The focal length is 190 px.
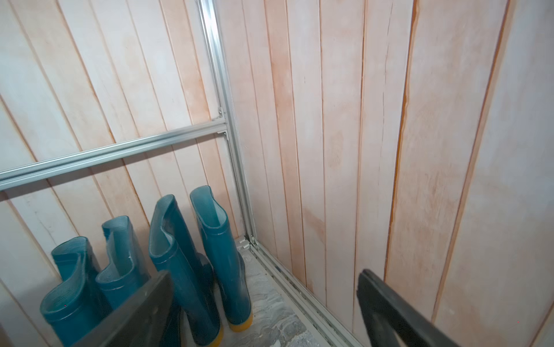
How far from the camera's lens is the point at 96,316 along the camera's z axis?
0.25 meters

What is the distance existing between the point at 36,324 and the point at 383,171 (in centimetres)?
79.9

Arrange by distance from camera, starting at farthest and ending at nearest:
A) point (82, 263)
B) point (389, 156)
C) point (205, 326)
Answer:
point (205, 326) → point (82, 263) → point (389, 156)

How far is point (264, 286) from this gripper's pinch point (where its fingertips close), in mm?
480

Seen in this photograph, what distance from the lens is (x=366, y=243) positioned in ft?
1.02

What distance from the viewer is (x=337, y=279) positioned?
40.4 cm

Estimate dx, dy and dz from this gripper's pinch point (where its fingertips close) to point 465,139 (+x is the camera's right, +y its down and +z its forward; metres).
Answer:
(0.179, -0.077, 0.078)

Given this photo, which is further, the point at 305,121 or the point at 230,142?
the point at 230,142

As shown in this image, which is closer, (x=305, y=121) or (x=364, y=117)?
(x=364, y=117)

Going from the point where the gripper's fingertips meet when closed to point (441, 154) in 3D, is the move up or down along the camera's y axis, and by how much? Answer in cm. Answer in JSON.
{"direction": "up", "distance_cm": 6.6}

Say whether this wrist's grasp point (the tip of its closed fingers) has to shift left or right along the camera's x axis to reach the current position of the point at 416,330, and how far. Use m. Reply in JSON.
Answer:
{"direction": "right", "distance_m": 0.047}

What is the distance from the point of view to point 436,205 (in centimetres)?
21.1

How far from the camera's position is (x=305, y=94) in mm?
320

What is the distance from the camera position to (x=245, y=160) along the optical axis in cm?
58.8

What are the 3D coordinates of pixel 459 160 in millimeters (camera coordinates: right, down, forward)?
(182, -9, 181)

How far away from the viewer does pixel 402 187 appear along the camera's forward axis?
0.24 m

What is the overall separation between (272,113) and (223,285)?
12.83 inches

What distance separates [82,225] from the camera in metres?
0.47

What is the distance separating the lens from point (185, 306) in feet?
1.05

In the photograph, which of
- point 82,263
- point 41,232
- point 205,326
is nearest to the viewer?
point 82,263

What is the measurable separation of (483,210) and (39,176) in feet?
2.30

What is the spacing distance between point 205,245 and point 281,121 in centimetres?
26.0

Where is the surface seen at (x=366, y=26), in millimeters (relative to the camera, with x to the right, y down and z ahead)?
(111, -148, 212)

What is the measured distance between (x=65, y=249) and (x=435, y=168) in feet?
1.71

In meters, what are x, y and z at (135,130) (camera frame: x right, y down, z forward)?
(-0.322, -0.094, 0.478)

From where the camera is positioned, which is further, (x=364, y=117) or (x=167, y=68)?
(x=167, y=68)

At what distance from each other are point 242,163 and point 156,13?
15.59 inches
